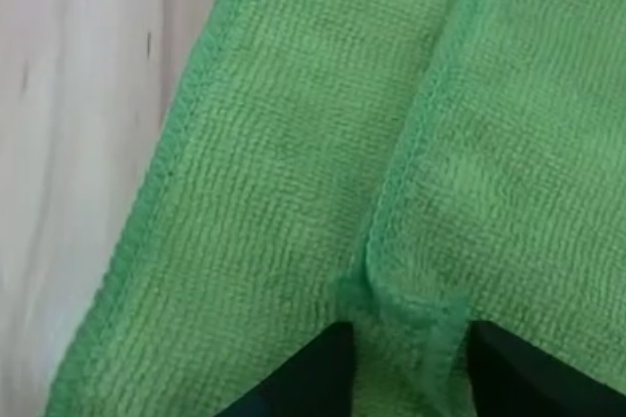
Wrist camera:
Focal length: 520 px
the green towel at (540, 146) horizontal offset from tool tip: 1.2 inches to the right
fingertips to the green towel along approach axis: 0.8 inches
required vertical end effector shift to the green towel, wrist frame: 1.5 inches up
